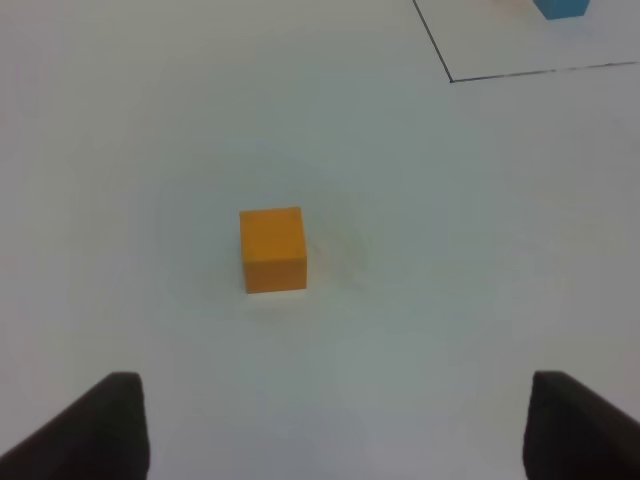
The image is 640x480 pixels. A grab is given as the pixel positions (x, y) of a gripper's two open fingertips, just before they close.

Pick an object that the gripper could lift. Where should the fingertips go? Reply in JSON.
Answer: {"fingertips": [[229, 261], [318, 252]]}

